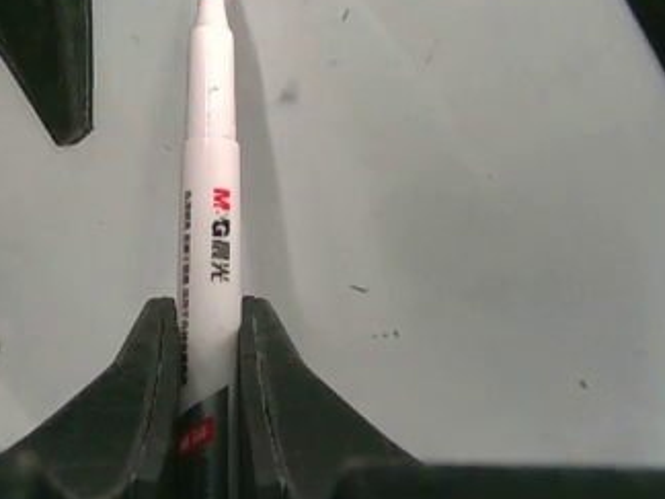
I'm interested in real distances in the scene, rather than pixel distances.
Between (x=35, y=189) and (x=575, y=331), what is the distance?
155 millimetres

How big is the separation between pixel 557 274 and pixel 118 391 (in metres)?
0.078

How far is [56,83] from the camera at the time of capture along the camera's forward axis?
7.49 inches

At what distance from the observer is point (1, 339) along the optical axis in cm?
27.0

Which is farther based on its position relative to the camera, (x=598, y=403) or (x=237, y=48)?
(x=237, y=48)

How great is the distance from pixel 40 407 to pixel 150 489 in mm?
220

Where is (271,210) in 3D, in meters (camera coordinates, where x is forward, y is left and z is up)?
(0.174, 0.013, 0.008)

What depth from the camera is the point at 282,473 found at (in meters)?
0.072

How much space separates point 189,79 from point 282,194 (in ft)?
0.138

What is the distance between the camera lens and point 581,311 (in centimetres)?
13.9

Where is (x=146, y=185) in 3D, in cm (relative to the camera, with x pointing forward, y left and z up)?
(19.5, 4.6, 1.6)

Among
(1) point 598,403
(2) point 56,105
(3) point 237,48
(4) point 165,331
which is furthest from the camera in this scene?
(2) point 56,105

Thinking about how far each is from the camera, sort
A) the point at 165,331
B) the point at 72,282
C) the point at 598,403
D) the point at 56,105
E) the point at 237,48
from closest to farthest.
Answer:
the point at 165,331 < the point at 598,403 < the point at 237,48 < the point at 56,105 < the point at 72,282

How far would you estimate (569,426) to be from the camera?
14.6 centimetres

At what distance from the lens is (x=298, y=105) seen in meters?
0.160

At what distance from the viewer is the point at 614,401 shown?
0.140 meters

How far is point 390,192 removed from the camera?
15.4cm

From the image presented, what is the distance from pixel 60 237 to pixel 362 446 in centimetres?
16.8

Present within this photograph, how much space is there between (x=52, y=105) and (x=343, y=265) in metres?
0.088

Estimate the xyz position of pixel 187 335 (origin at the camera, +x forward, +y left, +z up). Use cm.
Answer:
(11.9, 2.2, -1.3)

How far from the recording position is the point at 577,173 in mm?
132

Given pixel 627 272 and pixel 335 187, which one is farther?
pixel 335 187

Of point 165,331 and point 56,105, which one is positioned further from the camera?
point 56,105
